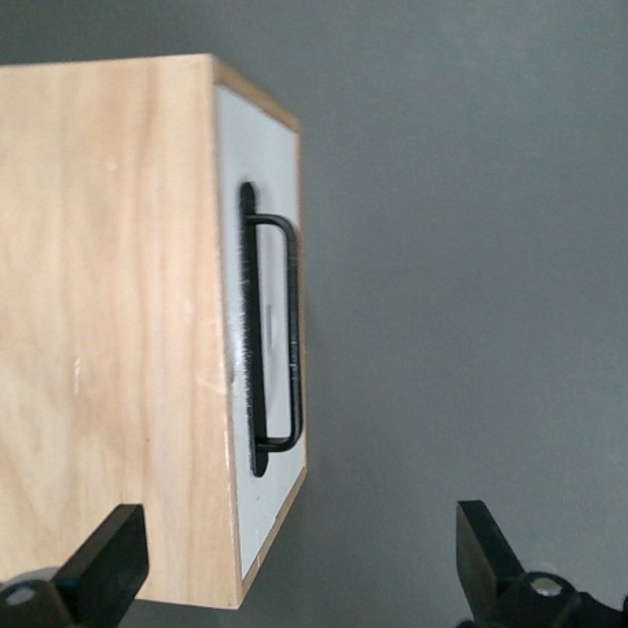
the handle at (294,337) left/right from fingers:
2 cm to the left
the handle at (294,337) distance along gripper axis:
21 cm
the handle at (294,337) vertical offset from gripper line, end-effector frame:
4 cm up
